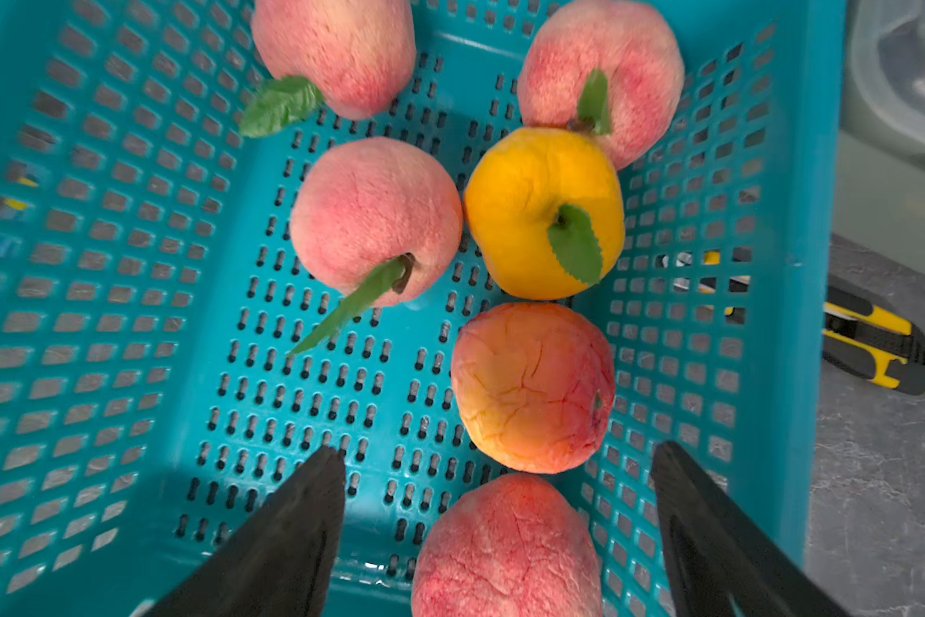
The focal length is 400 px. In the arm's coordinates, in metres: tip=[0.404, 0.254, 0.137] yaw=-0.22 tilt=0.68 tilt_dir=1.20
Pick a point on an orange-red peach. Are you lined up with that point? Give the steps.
Orange-red peach: pixel (532, 386)
Going straight down, the gripper lands at: (479, 426)
Offset right in the image ≈ 0.019 m
Offset up in the image ≈ 0.015 m
Image right, in the arm's axes = (cos(yaw), sin(yaw)) = (cos(-0.22), sin(-0.22)) = (0.976, -0.218)
Image up, in the arm's axes = (-sin(yaw), cos(yaw)) = (0.218, 0.976)
Move = offset right * image right + offset up * image up = 0.019 * (0.976, -0.218) + 0.015 * (0.218, 0.976) = (0.022, 0.010) m
Target = tip + move = (0.404, 0.254) + (0.022, 0.010) = (0.426, 0.264) m
Distance to move = sqrt(0.022^2 + 0.010^2) = 0.024 m
Lined up (within 0.02 m)? 0.024 >= 0.02, so no
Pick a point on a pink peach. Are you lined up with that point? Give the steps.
Pink peach: pixel (505, 552)
Going straight down, the gripper lands at: (479, 426)
Offset right in the image ≈ 0.010 m
Offset up in the image ≈ -0.041 m
Image right, in the arm's axes = (cos(yaw), sin(yaw)) = (cos(-0.22), sin(-0.22)) = (0.976, -0.218)
Image up, in the arm's axes = (-sin(yaw), cos(yaw)) = (0.218, 0.976)
Move = offset right * image right + offset up * image up = 0.010 * (0.976, -0.218) + (-0.041) * (0.218, 0.976) = (0.001, -0.042) m
Target = tip + move = (0.404, 0.254) + (0.001, -0.042) = (0.405, 0.212) m
Distance to move = sqrt(0.001^2 + (-0.042)^2) = 0.042 m
Lined up (within 0.02 m)? 0.042 >= 0.02, so no
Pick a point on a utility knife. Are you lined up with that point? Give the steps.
Utility knife: pixel (876, 340)
Going straight down, the gripper lands at: (479, 426)
Offset right in the image ≈ 0.227 m
Offset up in the image ≈ 0.032 m
Image right, in the arm's axes = (cos(yaw), sin(yaw)) = (cos(-0.22), sin(-0.22)) = (0.976, -0.218)
Image up, in the arm's axes = (-sin(yaw), cos(yaw)) = (0.218, 0.976)
Move = offset right * image right + offset up * image up = 0.227 * (0.976, -0.218) + 0.032 * (0.218, 0.976) = (0.229, -0.018) m
Target = tip + move = (0.404, 0.254) + (0.229, -0.018) = (0.633, 0.236) m
Distance to move = sqrt(0.229^2 + (-0.018)^2) = 0.230 m
Lined up (within 0.02 m)? 0.230 >= 0.02, so no
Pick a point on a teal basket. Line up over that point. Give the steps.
Teal basket: pixel (85, 215)
Going straight down, the gripper lands at: (479, 426)
Offset right in the image ≈ -0.140 m
Offset up in the image ≈ 0.069 m
Image right, in the arm's axes = (cos(yaw), sin(yaw)) = (cos(-0.22), sin(-0.22)) = (0.976, -0.218)
Image up, in the arm's axes = (-sin(yaw), cos(yaw)) = (0.218, 0.976)
Move = offset right * image right + offset up * image up = -0.140 * (0.976, -0.218) + 0.069 * (0.218, 0.976) = (-0.122, 0.098) m
Target = tip + move = (0.404, 0.254) + (-0.122, 0.098) = (0.282, 0.352) m
Distance to move = sqrt((-0.122)^2 + 0.098^2) = 0.156 m
Already lined up (within 0.02 m)? 0.156 >= 0.02, so no
